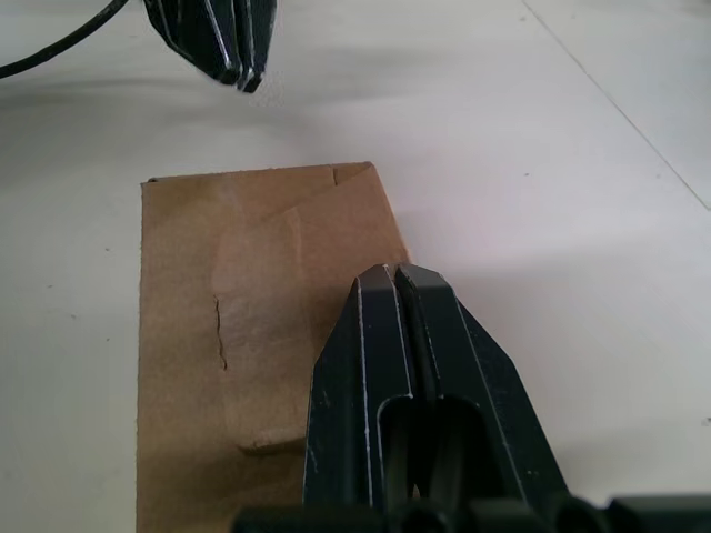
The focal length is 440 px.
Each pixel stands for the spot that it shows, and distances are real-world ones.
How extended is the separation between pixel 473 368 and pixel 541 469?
0.051ft

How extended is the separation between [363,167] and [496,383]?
8.0cm

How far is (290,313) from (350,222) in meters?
0.03

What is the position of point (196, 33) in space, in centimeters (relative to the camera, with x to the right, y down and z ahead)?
(-3.5, -5.1, 9.5)

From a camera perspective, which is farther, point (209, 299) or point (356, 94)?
point (356, 94)

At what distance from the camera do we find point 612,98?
276mm

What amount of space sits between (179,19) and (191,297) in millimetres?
62

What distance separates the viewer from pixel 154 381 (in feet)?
0.30

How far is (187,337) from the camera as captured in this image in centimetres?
9.6

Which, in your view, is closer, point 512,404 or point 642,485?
point 512,404

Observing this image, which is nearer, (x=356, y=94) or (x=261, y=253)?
(x=261, y=253)

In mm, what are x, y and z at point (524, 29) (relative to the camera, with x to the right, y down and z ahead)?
(125, -175, 320)

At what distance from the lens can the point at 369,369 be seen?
64 millimetres

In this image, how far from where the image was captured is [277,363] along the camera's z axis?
92 millimetres

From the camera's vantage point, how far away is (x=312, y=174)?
4.88 inches

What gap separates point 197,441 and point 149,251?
0.05m

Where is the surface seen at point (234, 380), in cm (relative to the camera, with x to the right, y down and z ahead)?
(-2.5, 2.4, 9.0)

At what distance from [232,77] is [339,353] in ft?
0.22

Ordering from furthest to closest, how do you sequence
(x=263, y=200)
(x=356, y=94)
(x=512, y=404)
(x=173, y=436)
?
(x=356, y=94)
(x=263, y=200)
(x=173, y=436)
(x=512, y=404)

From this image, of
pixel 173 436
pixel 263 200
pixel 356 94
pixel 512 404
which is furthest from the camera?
pixel 356 94

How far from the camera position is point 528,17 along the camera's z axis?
0.33 meters

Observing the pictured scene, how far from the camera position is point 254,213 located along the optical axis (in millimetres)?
116

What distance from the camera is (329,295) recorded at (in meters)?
0.10
